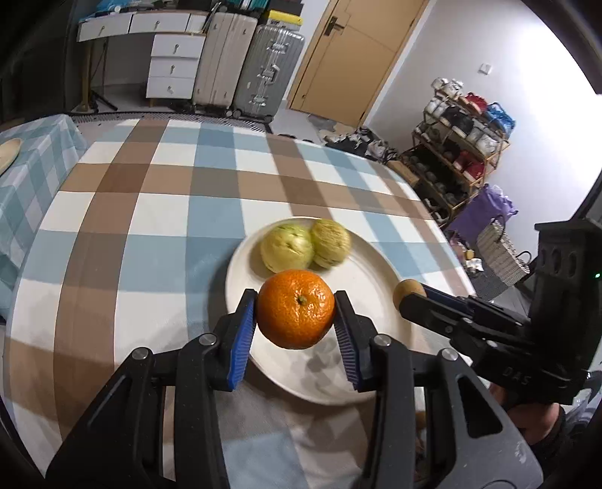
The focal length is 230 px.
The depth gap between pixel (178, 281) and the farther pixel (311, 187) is 178mm.
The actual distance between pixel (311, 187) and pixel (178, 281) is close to 251mm.
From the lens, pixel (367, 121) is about 2383mm away.
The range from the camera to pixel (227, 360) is 67mm.
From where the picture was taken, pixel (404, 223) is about 405mm away.
